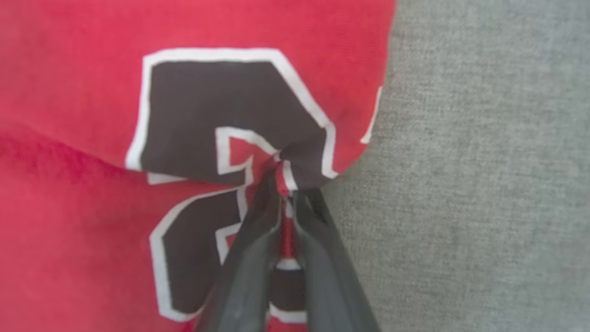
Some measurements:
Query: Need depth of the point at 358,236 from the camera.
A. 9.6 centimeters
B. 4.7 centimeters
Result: A.
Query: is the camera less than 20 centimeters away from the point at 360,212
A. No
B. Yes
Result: B.
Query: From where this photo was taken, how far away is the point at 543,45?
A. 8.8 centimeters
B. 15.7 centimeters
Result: A.
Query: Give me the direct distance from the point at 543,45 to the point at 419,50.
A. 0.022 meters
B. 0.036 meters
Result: B.
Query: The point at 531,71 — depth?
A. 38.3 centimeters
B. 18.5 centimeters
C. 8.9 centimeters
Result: C.
